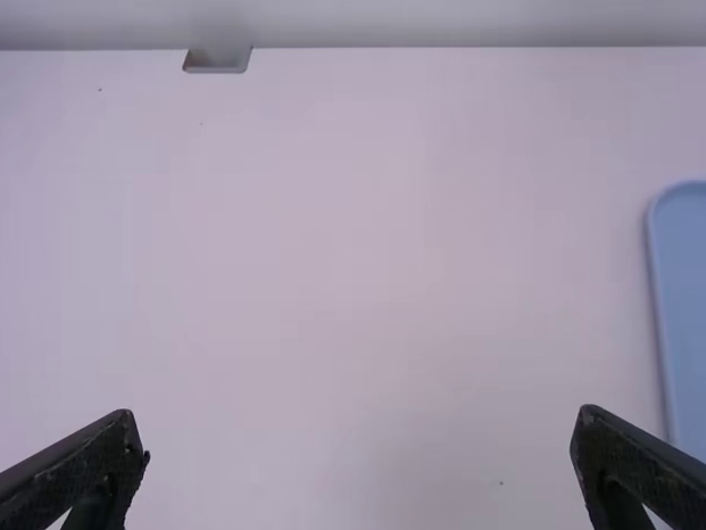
What's the range from the camera to the spot at pixel (631, 41)?
roughly 392 mm
How far is the spot at pixel (187, 329) from where the picture was taken?
roughly 317 mm
What's the camera depth reading for the spot at pixel (482, 40)?
roughly 412 mm
Out of the spot at pixel (603, 222) and the spot at pixel (686, 373), which is closer in?
the spot at pixel (686, 373)
Any idea how far the spot at pixel (482, 40) is from the spot at pixel (686, 373)?
roughly 321 mm
How far back from the lens is the spot at pixel (507, 59)?
roughly 384 mm
How much distance separates the camera from the spot at pixel (342, 355)?
roughly 297 mm
